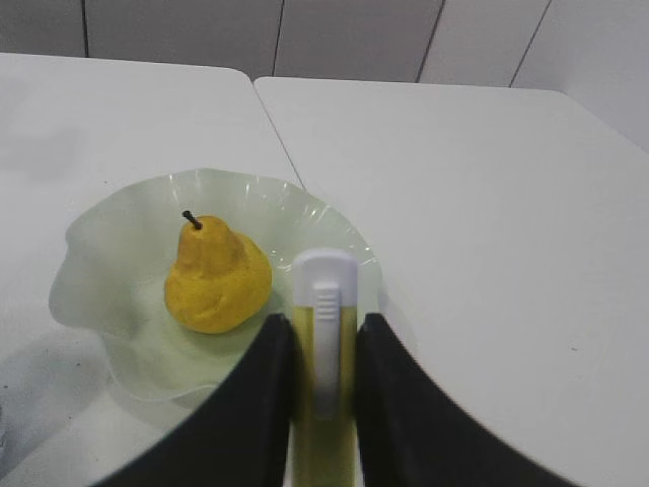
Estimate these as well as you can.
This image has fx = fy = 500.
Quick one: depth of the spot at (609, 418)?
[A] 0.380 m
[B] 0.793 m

A

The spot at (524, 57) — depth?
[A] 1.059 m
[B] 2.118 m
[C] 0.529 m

A

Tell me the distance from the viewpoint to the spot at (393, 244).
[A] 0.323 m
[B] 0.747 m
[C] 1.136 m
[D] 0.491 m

D

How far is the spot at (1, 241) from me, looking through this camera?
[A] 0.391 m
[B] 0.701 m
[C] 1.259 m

A

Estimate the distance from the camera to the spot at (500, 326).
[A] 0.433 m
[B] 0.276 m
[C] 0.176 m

A

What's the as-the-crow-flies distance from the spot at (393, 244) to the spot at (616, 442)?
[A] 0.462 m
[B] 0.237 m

B

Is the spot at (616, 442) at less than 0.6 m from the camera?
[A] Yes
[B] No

A

